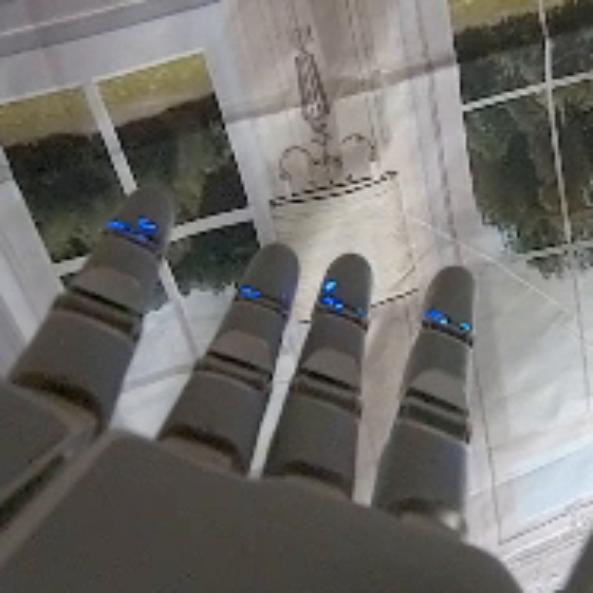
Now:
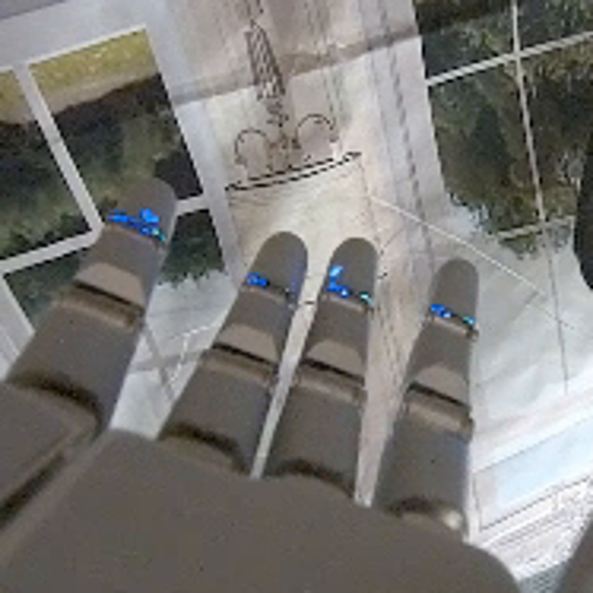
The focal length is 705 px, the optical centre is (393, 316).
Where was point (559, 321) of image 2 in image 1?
[583, 340]
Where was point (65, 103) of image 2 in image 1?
[126, 118]
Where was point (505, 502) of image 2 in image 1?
[524, 517]
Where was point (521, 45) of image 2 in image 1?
[552, 76]
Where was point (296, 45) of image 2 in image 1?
[342, 71]
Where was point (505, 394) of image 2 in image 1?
[527, 410]
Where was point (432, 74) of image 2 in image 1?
[469, 100]
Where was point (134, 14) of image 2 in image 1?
[194, 38]
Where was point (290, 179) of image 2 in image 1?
[330, 195]
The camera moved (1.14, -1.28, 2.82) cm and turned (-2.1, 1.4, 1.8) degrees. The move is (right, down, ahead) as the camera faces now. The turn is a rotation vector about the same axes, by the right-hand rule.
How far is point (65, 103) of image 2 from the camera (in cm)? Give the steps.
In image 1: (126, 118)
Lens distortion: small, but non-square pixels can throw off triangulation
Estimated depth ≈ 50.1 cm
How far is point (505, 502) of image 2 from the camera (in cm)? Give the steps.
In image 1: (524, 517)
Lens distortion: small, but non-square pixels can throw off triangulation
Estimated depth ≈ 73.4 cm
